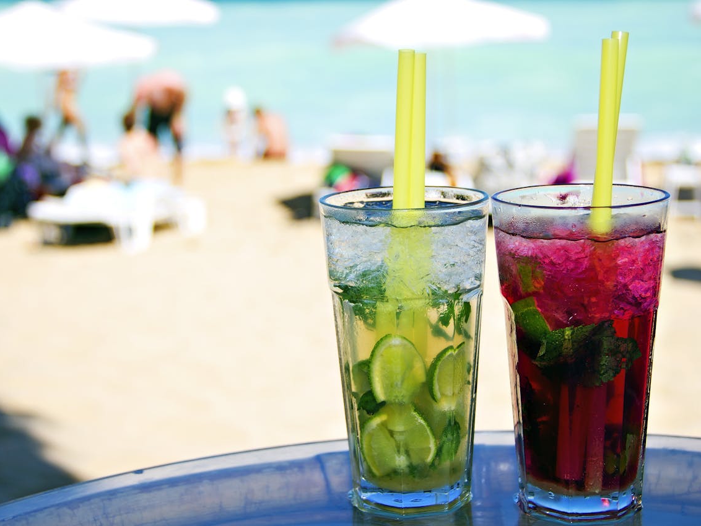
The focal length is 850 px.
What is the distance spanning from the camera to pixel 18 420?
4.60 metres

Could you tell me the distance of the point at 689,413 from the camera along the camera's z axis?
4578 millimetres

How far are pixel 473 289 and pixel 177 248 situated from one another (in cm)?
801

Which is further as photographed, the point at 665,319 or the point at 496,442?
the point at 665,319

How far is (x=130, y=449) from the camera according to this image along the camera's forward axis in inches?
168

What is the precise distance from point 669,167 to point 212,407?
299 inches

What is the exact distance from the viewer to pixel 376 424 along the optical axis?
1.11 m

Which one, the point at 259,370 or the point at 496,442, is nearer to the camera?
the point at 496,442

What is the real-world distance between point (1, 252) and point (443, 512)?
8578 mm

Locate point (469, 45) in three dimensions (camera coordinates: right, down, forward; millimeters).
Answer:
(1351, -2477, 9689)

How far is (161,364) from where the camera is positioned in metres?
5.53

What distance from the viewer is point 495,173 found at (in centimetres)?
962

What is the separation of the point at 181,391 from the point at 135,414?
1.28 feet

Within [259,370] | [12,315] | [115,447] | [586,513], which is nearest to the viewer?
[586,513]

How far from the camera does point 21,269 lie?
8.16 m

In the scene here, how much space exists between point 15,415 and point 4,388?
1.57 feet

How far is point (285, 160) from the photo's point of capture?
13993 mm

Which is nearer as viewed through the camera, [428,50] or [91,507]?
[91,507]

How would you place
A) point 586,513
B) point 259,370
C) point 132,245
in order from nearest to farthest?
point 586,513 → point 259,370 → point 132,245

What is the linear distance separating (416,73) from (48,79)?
39.8 metres

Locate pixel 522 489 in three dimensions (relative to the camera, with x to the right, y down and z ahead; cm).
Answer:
(23, 31, 115)

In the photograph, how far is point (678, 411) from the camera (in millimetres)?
4617

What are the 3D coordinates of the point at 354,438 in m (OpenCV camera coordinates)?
(0.01, 0.24, 1.15)
